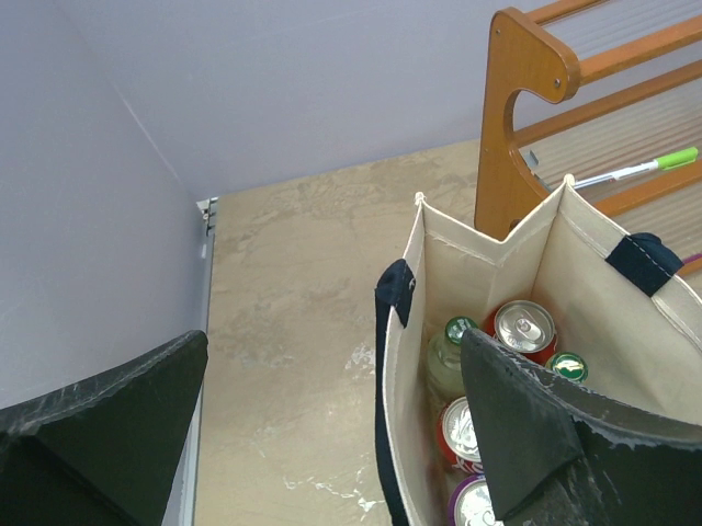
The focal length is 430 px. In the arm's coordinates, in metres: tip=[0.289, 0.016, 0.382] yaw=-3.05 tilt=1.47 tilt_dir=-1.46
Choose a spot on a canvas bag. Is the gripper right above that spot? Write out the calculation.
Canvas bag: at (483, 263)
Going straight down, the gripper lands at: (378, 433)
Gap right in the image: about 0.082 m
Gap up in the image: about 0.124 m
Image right, in the arm's axes = (cos(yaw), sin(yaw)) = (cos(-3.05), sin(-3.05)) = (-0.996, -0.091)
Image up, in the arm's axes = (-sin(yaw), cos(yaw)) = (0.091, -0.996)
Move = gap right * image right + gap up * image up = 0.082 * (-0.996, -0.091) + 0.124 * (0.091, -0.996) = (-0.070, -0.131) m
New position = tip + move = (0.289, 0.016) + (-0.070, -0.131) = (0.219, -0.115) m
Length of the move = sqrt((-0.070)^2 + (-0.131)^2) = 0.149 m
Lined up (within 0.02 m)? 0.149 >= 0.02, so no
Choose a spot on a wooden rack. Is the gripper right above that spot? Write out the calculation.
Wooden rack: at (499, 88)
Going straight down, the gripper lands at: (378, 433)
Gap right in the image: about 0.127 m
Gap up in the image: about 0.303 m
Image right, in the arm's axes = (cos(yaw), sin(yaw)) = (cos(-3.05), sin(-3.05)) = (-0.996, -0.091)
Image up, in the arm's axes = (-sin(yaw), cos(yaw)) = (0.091, -0.996)
Move = gap right * image right + gap up * image up = 0.127 * (-0.996, -0.091) + 0.303 * (0.091, -0.996) = (-0.099, -0.313) m
New position = tip + move = (0.289, 0.016) + (-0.099, -0.313) = (0.190, -0.297) m
Length of the move = sqrt((-0.099)^2 + (-0.313)^2) = 0.328 m
Lined up (within 0.02 m)? 0.328 >= 0.02, so no
